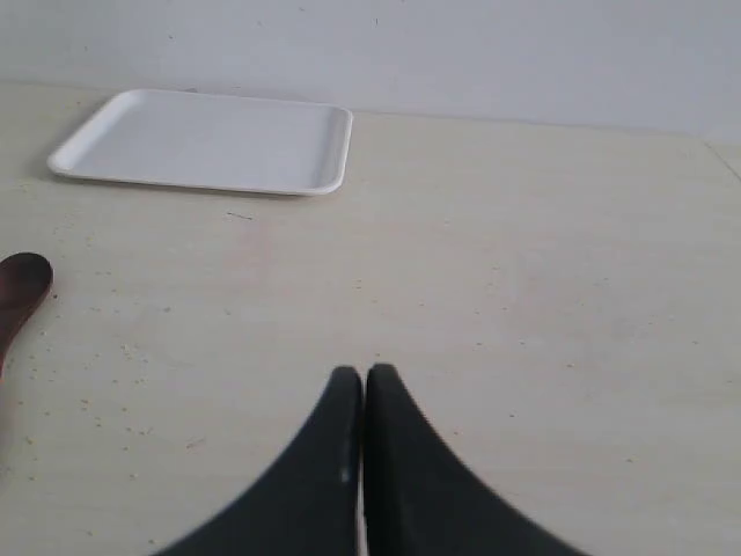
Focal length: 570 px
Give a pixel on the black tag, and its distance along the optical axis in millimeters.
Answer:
no black tag in view
